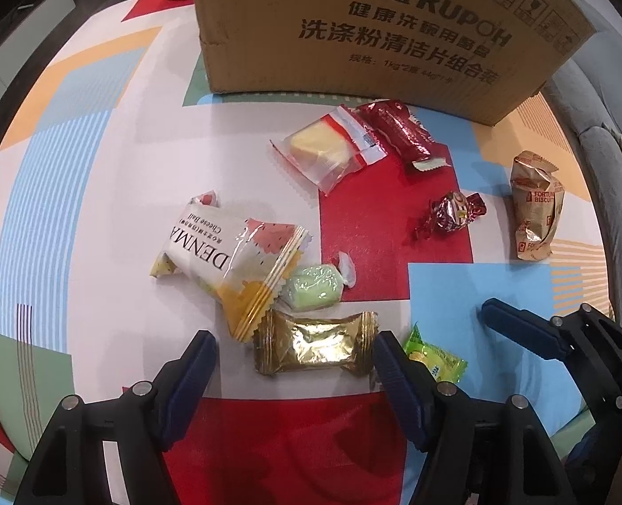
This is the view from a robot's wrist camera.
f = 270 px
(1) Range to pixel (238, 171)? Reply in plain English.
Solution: Roughly 140 mm.
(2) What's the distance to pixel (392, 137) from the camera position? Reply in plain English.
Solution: 149 mm or so.
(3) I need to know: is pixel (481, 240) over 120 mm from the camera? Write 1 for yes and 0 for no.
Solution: 1
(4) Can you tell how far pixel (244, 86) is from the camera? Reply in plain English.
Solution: 144 mm or so.
